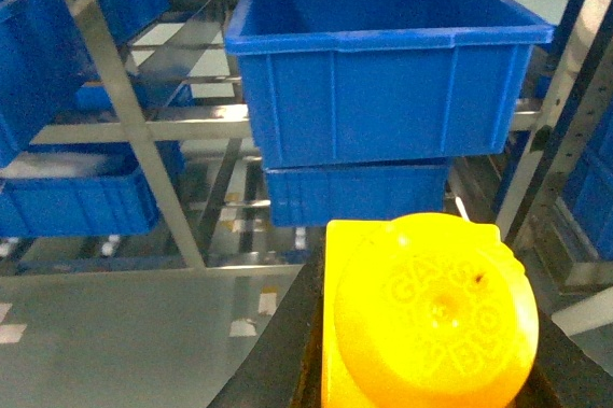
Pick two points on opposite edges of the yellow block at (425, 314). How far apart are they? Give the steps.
Actual size ≈ 3.4 cm
Edges: (323, 314), (537, 314)
Apparent size = 537 − 323 = 214 px
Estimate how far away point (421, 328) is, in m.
0.062
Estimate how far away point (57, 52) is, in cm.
67.1
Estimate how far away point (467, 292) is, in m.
0.064
